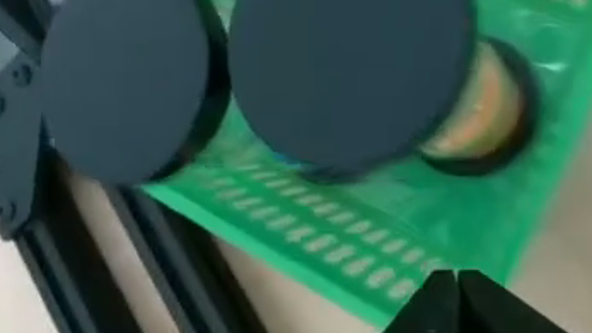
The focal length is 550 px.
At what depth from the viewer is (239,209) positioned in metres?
0.169

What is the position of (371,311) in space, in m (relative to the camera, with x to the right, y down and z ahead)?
(0.019, 0.036, 0.137)

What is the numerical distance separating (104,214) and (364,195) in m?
0.125

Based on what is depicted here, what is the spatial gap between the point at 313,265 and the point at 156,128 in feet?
0.193

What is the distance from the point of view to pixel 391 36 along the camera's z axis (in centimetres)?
8.8

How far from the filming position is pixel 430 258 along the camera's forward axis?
173mm

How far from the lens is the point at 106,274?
0.256 meters

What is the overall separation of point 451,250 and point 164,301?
11.2 centimetres

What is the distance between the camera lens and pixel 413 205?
185 mm

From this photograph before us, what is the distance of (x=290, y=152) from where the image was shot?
0.096 metres

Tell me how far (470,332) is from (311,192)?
114 mm

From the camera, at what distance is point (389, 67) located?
88 millimetres

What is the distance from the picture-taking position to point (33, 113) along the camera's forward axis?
25.1 centimetres

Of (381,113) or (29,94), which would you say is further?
(29,94)

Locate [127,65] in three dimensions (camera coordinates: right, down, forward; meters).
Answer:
(-0.032, -0.019, 0.116)

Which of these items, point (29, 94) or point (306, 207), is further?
point (29, 94)

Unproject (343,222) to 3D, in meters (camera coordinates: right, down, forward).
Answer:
(0.016, 0.018, 0.178)

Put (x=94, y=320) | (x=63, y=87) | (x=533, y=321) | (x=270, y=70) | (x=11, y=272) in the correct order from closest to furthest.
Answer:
(x=533, y=321) < (x=270, y=70) < (x=63, y=87) < (x=94, y=320) < (x=11, y=272)

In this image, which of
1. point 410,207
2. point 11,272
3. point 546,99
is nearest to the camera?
point 546,99

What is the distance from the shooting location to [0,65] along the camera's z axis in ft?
5.208

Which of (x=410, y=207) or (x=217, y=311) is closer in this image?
(x=410, y=207)

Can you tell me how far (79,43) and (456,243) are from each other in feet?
0.397
